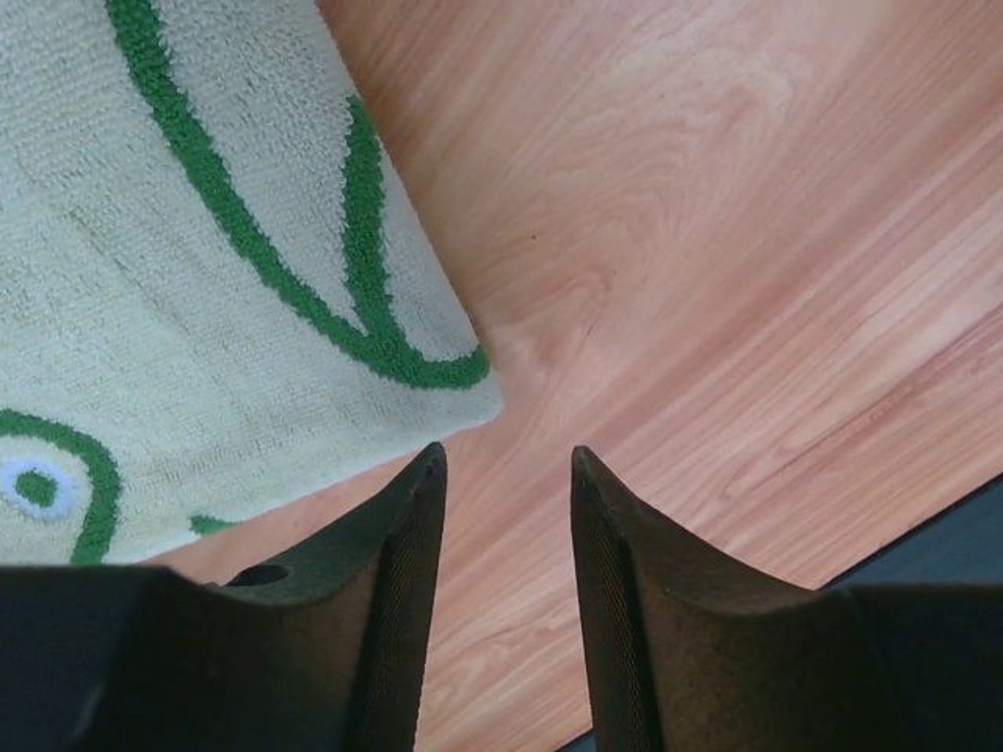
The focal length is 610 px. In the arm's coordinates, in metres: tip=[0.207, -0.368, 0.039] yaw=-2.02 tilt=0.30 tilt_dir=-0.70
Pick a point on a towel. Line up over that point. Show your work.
Towel: pixel (235, 328)
Going straight down, the gripper lands at: (500, 396)
Error right in the picture: about -0.061 m
Error up in the picture: about 0.034 m
Picture right, in the arm's axes = (cos(yaw), sin(yaw)) = (cos(-2.02), sin(-2.02)) = (-0.434, -0.901)
Picture up, in the arm's axes = (-sin(yaw), cos(yaw)) = (0.901, -0.434)
Move = error right * picture right + error up * picture up = -0.061 * (-0.434, -0.901) + 0.034 * (0.901, -0.434) = (0.057, 0.040) m
New position = tip + move = (0.207, -0.368) + (0.057, 0.040) = (0.264, -0.328) m
Length of the move = sqrt(0.057^2 + 0.040^2) = 0.070 m
Lined up before moving (within 0.02 m)? 0.070 >= 0.02, so no
